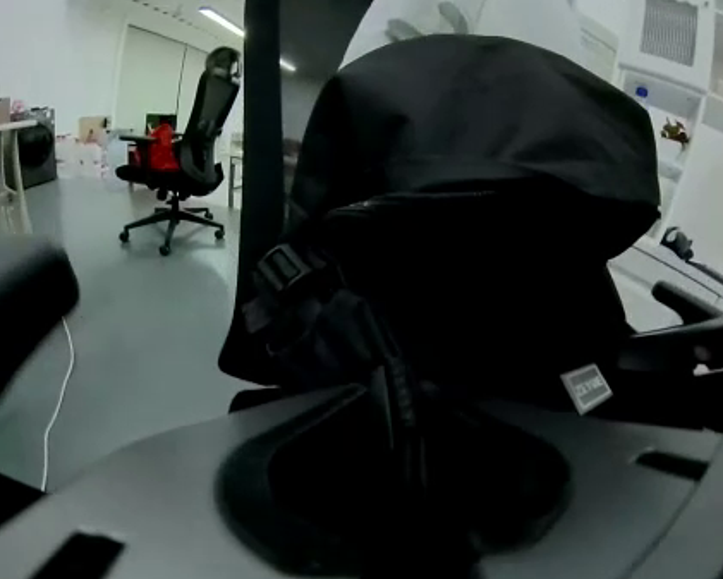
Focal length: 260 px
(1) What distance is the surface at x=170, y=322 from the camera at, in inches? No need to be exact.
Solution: 34 inches.
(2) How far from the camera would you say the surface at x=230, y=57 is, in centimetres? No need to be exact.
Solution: 98 centimetres.
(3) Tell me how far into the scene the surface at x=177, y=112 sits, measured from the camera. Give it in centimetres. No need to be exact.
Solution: 333 centimetres.
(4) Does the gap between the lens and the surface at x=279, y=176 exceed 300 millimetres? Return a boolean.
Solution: False
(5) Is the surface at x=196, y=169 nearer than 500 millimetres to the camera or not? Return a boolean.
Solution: False
